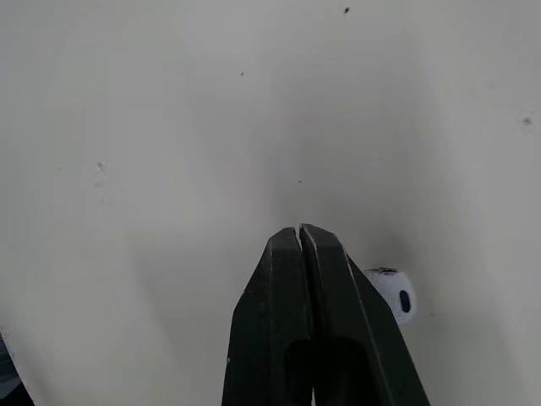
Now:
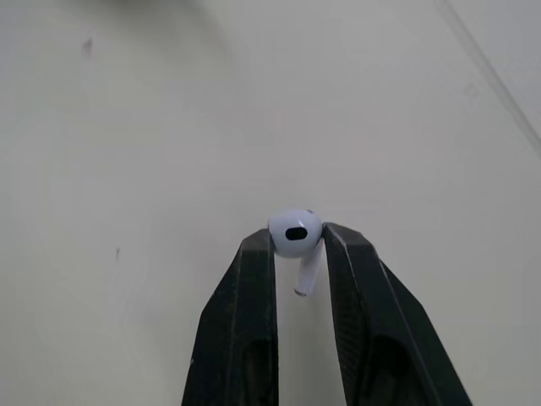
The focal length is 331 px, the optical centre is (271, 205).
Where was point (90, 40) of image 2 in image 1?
out of view
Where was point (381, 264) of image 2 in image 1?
on the gripper
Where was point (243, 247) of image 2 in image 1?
on the gripper
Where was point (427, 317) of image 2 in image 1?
on the gripper
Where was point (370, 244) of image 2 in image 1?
on the gripper
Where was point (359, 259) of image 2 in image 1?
on the gripper
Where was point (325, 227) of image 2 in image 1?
on the gripper
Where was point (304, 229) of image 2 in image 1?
moved
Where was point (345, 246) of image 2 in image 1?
on the gripper
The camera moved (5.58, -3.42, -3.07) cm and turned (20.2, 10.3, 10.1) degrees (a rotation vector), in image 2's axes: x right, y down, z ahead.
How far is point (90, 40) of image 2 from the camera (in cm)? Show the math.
In image 1: out of view, so can't triangulate
Depth ≈ 16.5 cm
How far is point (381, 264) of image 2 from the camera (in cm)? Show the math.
In image 1: it moves with the camera, so can't triangulate
Depth ≈ 7.3 cm
